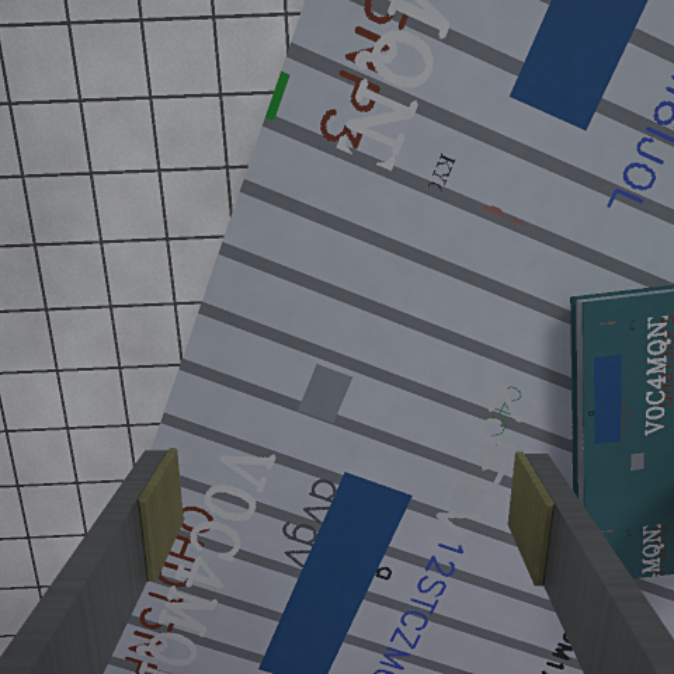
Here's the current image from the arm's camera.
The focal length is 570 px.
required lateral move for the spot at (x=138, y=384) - left
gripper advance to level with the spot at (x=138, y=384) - 4 in
